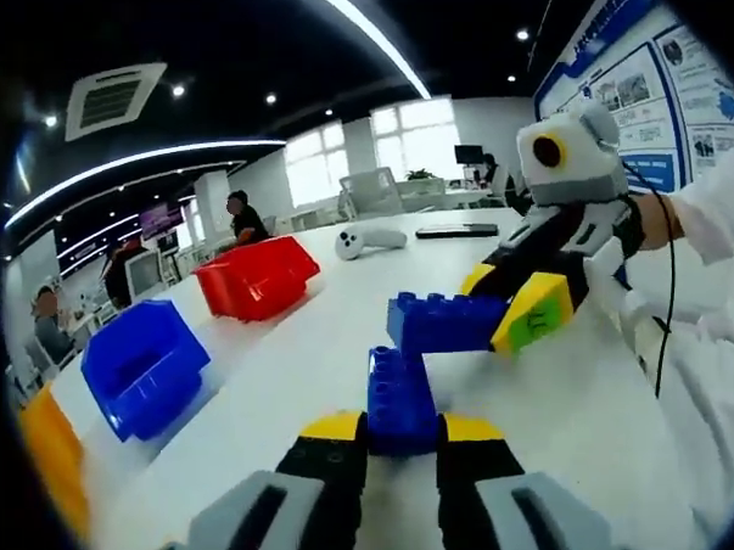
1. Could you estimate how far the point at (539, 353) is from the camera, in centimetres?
14 centimetres
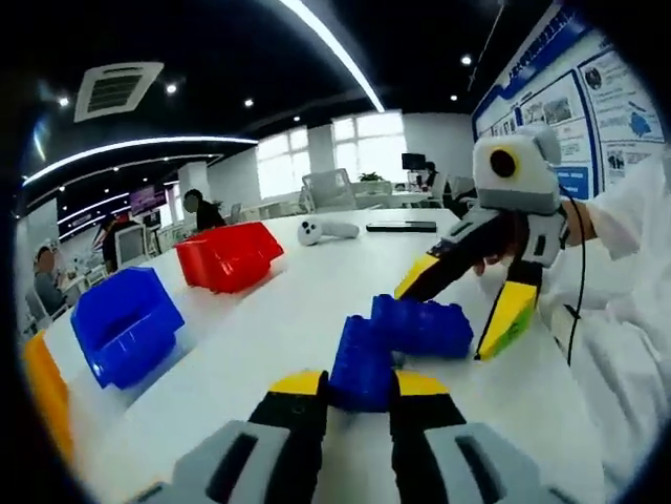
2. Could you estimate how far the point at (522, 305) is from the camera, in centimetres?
9 centimetres
